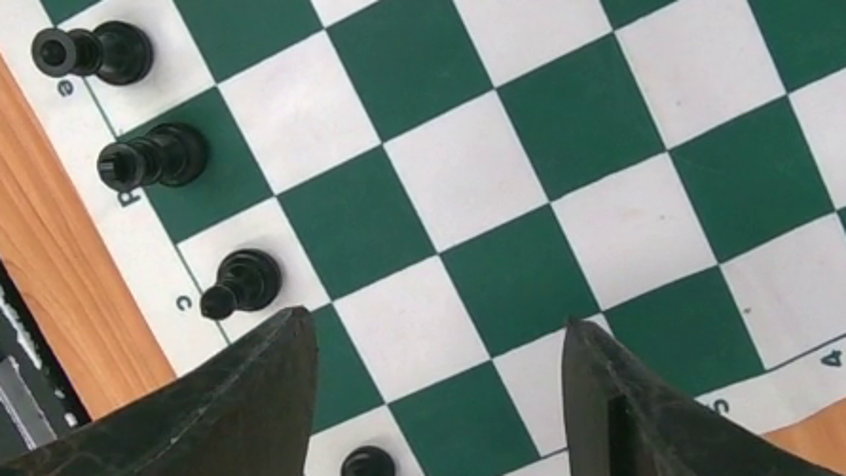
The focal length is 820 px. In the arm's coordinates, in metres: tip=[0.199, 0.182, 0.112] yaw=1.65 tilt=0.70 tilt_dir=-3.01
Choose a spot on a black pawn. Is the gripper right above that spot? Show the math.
Black pawn: pixel (367, 467)
Going straight down, the gripper lands at: (467, 236)
Gap right in the image: about -0.033 m
Gap up in the image: about -0.073 m
Image right, in the arm's axes = (cos(yaw), sin(yaw)) = (cos(1.65), sin(1.65)) = (-0.079, 0.997)
Image up, in the arm's axes = (-sin(yaw), cos(yaw)) = (-0.997, -0.079)
Move = gap right * image right + gap up * image up = -0.033 * (-0.079, 0.997) + (-0.073) * (-0.997, -0.079) = (0.075, -0.027) m
Target = tip + move = (0.199, 0.182) + (0.075, -0.027) = (0.274, 0.155) m
Distance to move = sqrt(0.075^2 + (-0.027)^2) = 0.080 m
Lined up (within 0.02 m)? 0.080 >= 0.02, so no
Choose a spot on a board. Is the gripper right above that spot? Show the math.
Board: pixel (573, 29)
Going straight down, the gripper lands at: (467, 236)
Gap right in the image: about 0.031 m
Gap up in the image: about 0.060 m
Image right, in the arm's axes = (cos(yaw), sin(yaw)) = (cos(1.65), sin(1.65)) = (-0.079, 0.997)
Image up, in the arm's axes = (-sin(yaw), cos(yaw)) = (-0.997, -0.079)
Move = gap right * image right + gap up * image up = 0.031 * (-0.079, 0.997) + 0.060 * (-0.997, -0.079) = (-0.062, 0.026) m
Target = tip + move = (0.199, 0.182) + (-0.062, 0.026) = (0.137, 0.208) m
Distance to move = sqrt((-0.062)^2 + 0.026^2) = 0.067 m
Lined up (within 0.02 m)? 0.067 >= 0.02, so no
